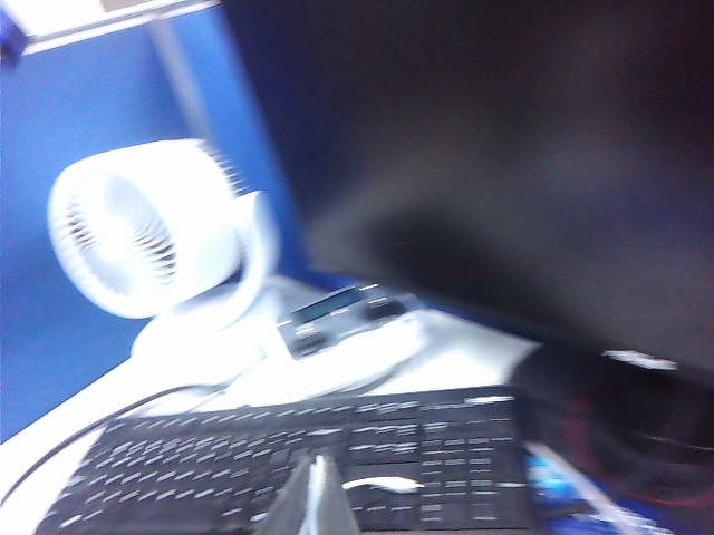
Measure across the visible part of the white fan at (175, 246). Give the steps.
Actual size ~ 25.8 cm
Opposite edges: (99, 154), (235, 319)
Size in the image = sqrt((235 - 99)**2 + (319 - 154)**2) = 214 px
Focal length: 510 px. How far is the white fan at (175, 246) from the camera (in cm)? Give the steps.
Depth = focal length * actual size / size in the image = 510 * 25.8 / 214 = 61.5 cm
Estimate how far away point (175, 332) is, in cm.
71.2
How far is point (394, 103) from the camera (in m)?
0.328
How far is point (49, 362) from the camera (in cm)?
69.0
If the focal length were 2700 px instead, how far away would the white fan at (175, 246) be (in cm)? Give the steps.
Depth = focal length * actual size / size in the image = 2700 * 25.8 / 214 = 325.5 cm
